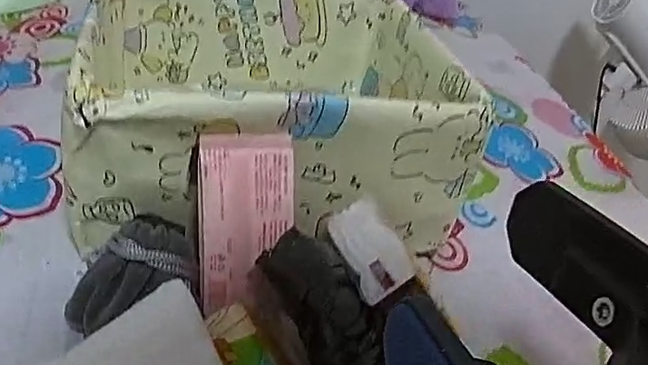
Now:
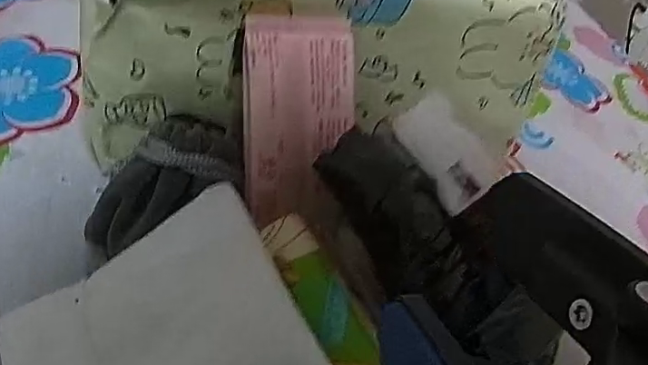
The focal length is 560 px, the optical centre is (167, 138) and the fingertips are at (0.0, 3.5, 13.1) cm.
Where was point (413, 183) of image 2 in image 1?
[336, 280]
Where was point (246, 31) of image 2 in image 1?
[200, 148]
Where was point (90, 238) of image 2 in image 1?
[69, 318]
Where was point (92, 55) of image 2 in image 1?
[70, 165]
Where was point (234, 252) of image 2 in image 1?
[184, 336]
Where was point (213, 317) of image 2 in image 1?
out of view
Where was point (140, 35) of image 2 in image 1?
[110, 151]
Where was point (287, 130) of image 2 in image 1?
[234, 231]
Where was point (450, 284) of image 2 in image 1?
[364, 364]
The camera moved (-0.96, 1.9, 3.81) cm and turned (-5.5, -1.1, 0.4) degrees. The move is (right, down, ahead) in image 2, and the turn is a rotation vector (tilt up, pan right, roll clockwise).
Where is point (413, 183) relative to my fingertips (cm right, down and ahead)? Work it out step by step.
In image 1: (336, 280)
Lens distortion: too large to triangulate
Depth ≈ 16.2 cm
Right of the camera ≈ 7.6 cm
Down from the camera ≈ 1.4 cm
From the fingertips = (right, down, depth) − fingertips = (7.6, 1.4, 16.2) − (0.0, 3.5, 13.1) = (7.6, -2.1, 3.1) cm
Between the fingers? no
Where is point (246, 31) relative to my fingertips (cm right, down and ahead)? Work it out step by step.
In image 1: (200, 148)
Lens distortion: small
Without the rotation = (200, 148) rotated by (5.5, 1.1, -0.4) degrees = (211, 94)
Parallax in y = 94 − 31 = 63 px
Pixels from centre = 94 − 138 = -44 px
Depth = (focal length × move down − pixels from centre × move ahead) ÷ parallax = (560 × 1.9 − (-44) × 3.81) ÷ 63 = (1064 − (-167.64)) ÷ 63 = 1231.64 ÷ 63 = 19.5 cm
Right of the camera = (x − centre x) × depth ÷ focal length = (246 − 167) × 19.5 ÷ 560 = 2.8 cm
Down from the camera = (y − centre y) × depth ÷ focal length = (31 − 138) × 19.5 ÷ 560 = -3.7 cm
From the fingertips = (right, down, depth) − fingertips = (2.8, -3.7, 19.5) − (0.0, 3.5, 13.1) = (2.8, -7.2, 6.4) cm
Between the fingers? no
